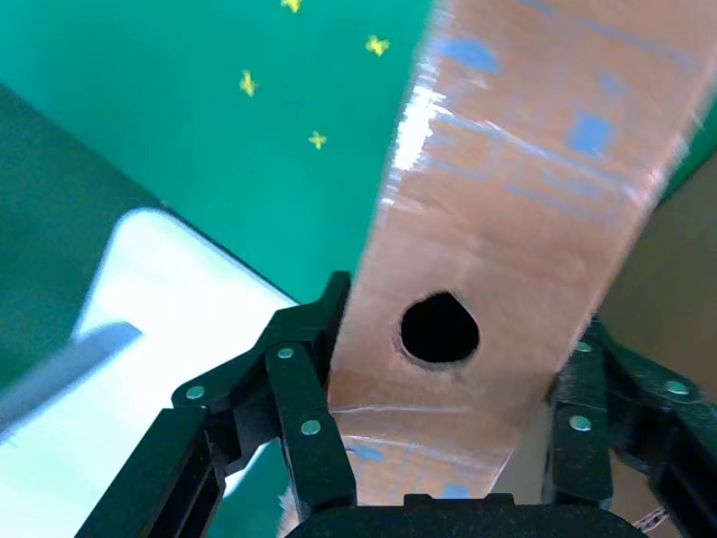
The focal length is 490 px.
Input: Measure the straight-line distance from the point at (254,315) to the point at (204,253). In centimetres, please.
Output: About 7cm apart.
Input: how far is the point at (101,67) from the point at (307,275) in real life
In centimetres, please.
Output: Estimated: 22cm.
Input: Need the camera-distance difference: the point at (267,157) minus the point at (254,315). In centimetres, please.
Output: That's about -7cm.
